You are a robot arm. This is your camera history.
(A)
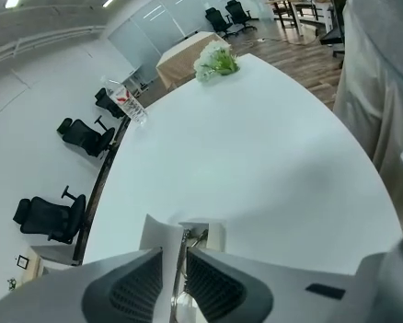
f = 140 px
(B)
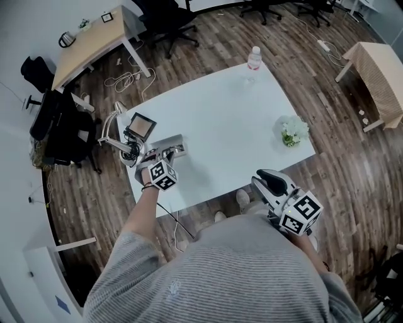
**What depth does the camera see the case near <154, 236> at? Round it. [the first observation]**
0.15m

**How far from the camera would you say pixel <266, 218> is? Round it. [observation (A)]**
0.16m

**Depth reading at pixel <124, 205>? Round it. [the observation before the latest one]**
0.28m

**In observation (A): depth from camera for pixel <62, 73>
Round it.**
1.82m

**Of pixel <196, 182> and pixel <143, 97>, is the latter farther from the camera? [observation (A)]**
yes

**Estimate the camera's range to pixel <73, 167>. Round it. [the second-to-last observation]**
1.71m

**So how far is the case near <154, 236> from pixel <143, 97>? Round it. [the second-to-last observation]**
4.17m

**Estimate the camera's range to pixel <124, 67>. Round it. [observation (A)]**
4.02m

